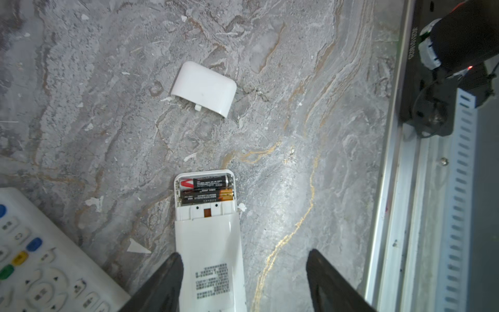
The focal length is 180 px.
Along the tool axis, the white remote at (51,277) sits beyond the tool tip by 0.013 m.
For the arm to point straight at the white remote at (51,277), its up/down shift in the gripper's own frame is 0.032 m down.
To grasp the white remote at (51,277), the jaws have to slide left.
